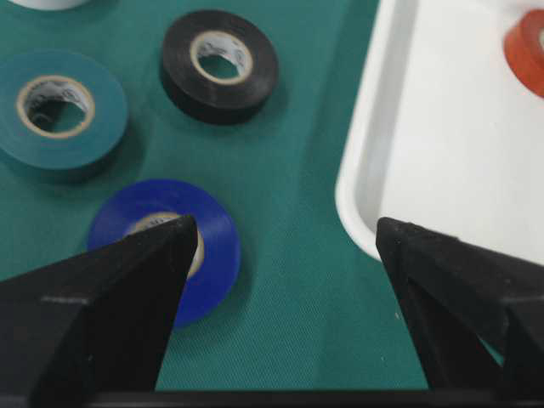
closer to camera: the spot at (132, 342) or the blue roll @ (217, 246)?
the spot at (132, 342)
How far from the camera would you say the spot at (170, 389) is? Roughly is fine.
~11 inches
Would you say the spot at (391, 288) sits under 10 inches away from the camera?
no
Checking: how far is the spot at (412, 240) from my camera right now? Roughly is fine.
~5 inches
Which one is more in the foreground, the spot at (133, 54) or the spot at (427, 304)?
the spot at (427, 304)
